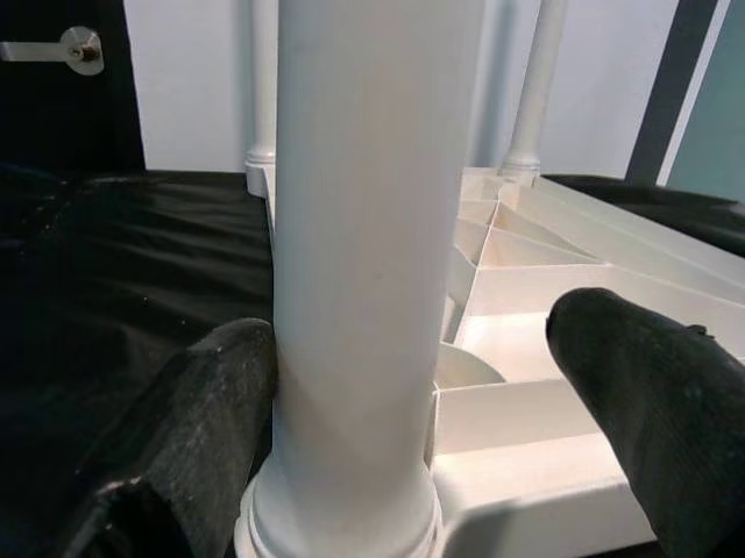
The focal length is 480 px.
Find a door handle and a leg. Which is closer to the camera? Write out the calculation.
Door handle: at (58, 49), depth ≈ 60.6 cm
Leg: at (373, 233), depth ≈ 8.1 cm
Depths: 8.1 < 60.6
Closer: leg
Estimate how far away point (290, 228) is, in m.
0.086
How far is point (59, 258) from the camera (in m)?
0.380
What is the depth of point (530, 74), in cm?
53.5
